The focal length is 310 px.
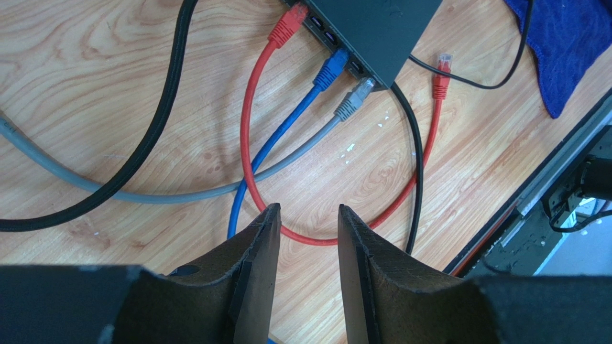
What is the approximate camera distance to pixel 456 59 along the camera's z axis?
326mm

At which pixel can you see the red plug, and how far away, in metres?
(288, 26), 0.208 metres

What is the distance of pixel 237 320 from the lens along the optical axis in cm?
6.1

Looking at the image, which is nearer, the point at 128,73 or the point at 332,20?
the point at 128,73

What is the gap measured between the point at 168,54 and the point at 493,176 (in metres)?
0.388

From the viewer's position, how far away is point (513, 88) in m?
0.379

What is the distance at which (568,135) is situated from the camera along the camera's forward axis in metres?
0.461

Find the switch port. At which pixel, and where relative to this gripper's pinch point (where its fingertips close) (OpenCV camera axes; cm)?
(331, 38), offset (1.6, -12.2, 8.5)

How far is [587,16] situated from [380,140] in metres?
0.357

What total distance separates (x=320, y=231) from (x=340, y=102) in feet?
0.386

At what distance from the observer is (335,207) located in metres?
0.289

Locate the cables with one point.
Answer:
[252,165]

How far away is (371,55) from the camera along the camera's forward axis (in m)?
0.239

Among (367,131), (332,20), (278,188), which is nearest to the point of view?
(332,20)

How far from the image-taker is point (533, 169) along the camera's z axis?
0.434 meters

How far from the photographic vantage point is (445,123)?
0.335m

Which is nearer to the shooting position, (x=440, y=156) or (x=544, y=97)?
(x=440, y=156)

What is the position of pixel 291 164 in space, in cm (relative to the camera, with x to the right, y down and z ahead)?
(-1.6, -0.9, 26.0)

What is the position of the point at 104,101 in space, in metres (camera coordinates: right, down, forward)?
(-0.129, -0.046, 0.192)

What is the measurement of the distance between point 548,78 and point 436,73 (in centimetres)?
21.7
